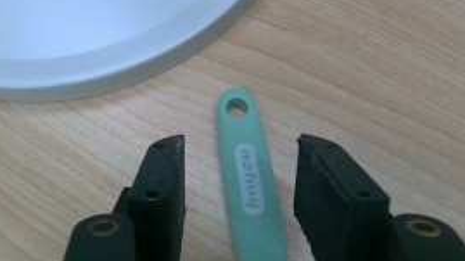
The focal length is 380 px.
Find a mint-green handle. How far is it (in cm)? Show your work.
Pixel: (256, 211)
Edges: (228, 225), (281, 215)
Apparent size = √((281 - 228)² + (225 - 215)²) = 54 px
True size ≈ 1.8 cm
Distance from the camera = focal length · true size / apparent size = 380 · 1.8 / 54 = 12.7 cm
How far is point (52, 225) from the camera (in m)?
0.132
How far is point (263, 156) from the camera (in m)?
0.130
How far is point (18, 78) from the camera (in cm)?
13.8
